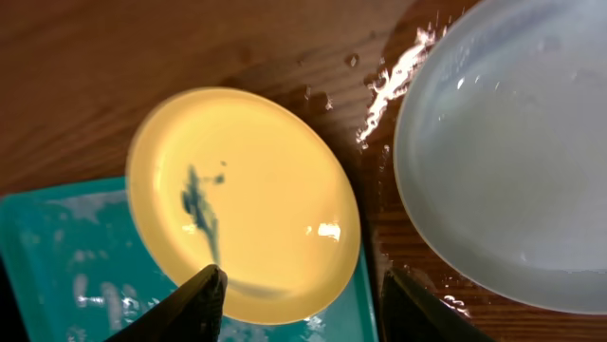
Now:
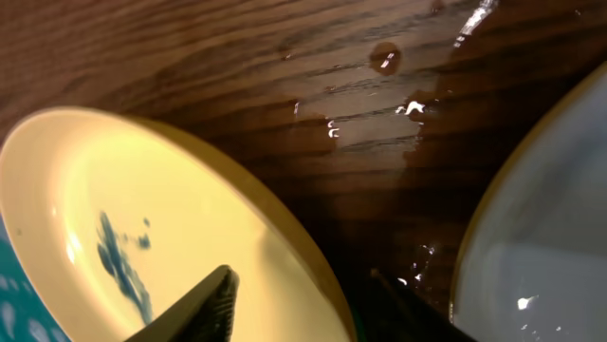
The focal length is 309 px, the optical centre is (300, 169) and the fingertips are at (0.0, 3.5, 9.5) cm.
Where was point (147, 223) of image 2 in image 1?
[224, 164]
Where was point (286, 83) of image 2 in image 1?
[301, 78]
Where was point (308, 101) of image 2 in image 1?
[314, 86]
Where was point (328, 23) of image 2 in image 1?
[322, 46]
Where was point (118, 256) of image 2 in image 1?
[196, 197]
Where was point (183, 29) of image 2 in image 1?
[241, 54]
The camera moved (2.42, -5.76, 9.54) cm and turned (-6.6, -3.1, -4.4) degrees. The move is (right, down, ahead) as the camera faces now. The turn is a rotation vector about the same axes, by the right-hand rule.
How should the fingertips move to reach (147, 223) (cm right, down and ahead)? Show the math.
Same point in image 1: (224, 164)
Lens distortion: small
Without the rotation = (224, 164) rotated by (6.6, 3.1, 4.4) degrees = (243, 123)
Parallax in y = 123 − 223 = -100 px
Pixels from centre = 123 − 169 = -46 px
Depth = (focal length × move down − pixels from centre × move ahead) / parallax = (309 × (-5.76) − (-46) × 9.54) / (-100) = (-1779.84 − (-438.84)) / (-100) = -1341 / (-100) = 13.4 cm
Right of the camera = (x − centre x) × depth / focal length = (147 − 300) × 13.4 / 309 = -6.6 cm
Down from the camera = (y − centre y) × depth / focal length = (223 − 169) × 13.4 / 309 = 2.3 cm
From the fingertips = (right, down, depth) − fingertips = (-6.6, 2.3, 13.4) − (0.0, 3.5, 9.5) = (-6.6, -1.2, 3.9) cm
Between the fingers? no
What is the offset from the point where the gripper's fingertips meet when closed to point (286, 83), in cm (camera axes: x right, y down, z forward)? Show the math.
Same point in image 1: (301, 78)
Lens distortion: small
Without the rotation = (301, 78) rotated by (6.6, 3.1, 4.4) degrees = (327, 39)
Parallax in y = 39 − 83 = -44 px
Pixels from centre = 39 − 169 = -130 px
Depth = (focal length × move down − pixels from centre × move ahead) / parallax = (309 × (-5.76) − (-130) × 9.54) / (-44) = (-1779.84 − (-1240.2)) / (-44) = -539.64 / (-44) = 12.3 cm
Right of the camera = (x − centre x) × depth / focal length = (286 − 300) × 12.3 / 309 = -0.6 cm
Down from the camera = (y − centre y) × depth / focal length = (83 − 169) × 12.3 / 309 = -3.4 cm
From the fingertips = (right, down, depth) − fingertips = (-0.6, -3.4, 12.3) − (0.0, 3.5, 9.5) = (-0.6, -6.9, 2.8) cm
Between the fingers? no
